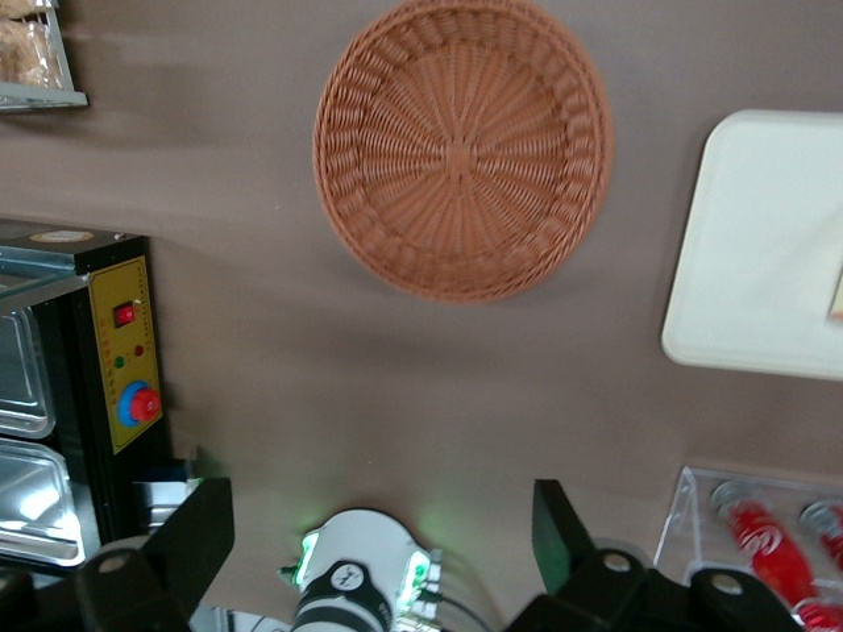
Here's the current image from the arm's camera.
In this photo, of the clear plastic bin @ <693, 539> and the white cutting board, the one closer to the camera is the white cutting board.
